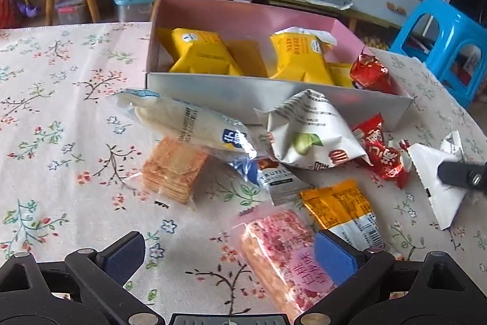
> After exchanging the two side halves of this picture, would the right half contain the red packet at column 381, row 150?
no
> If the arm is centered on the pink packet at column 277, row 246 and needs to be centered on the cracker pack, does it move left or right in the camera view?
left
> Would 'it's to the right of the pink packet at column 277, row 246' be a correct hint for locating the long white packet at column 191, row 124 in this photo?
no
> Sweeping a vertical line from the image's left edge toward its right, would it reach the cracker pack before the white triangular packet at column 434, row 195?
yes
